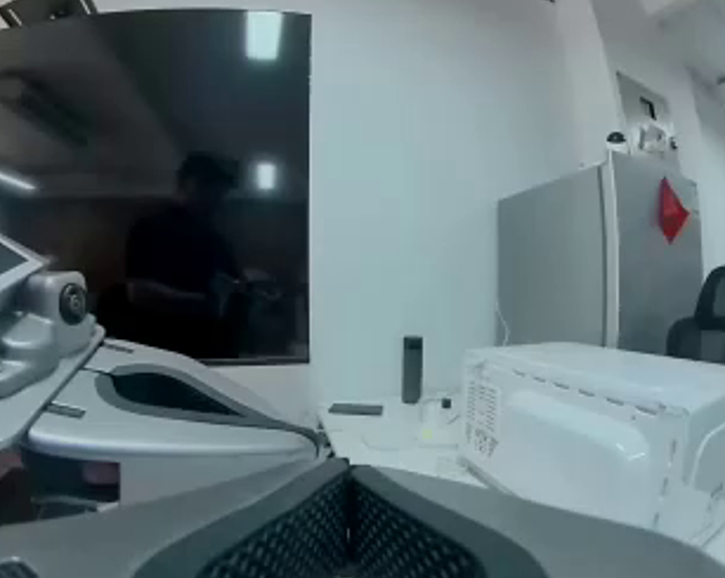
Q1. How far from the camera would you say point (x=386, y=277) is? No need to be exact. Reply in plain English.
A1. The range from the camera to point (x=386, y=277) is 48 inches.

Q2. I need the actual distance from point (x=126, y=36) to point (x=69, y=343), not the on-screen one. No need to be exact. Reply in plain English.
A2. The actual distance between point (x=126, y=36) and point (x=69, y=343) is close to 29 inches.

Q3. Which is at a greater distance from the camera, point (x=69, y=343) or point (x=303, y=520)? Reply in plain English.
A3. In terms of distance to the camera, between point (x=69, y=343) and point (x=303, y=520) the larger belongs to point (x=69, y=343).

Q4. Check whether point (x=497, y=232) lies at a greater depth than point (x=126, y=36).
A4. Yes.

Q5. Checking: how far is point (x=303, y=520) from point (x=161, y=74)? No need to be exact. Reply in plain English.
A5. The distance of point (x=303, y=520) from point (x=161, y=74) is about 29 inches.

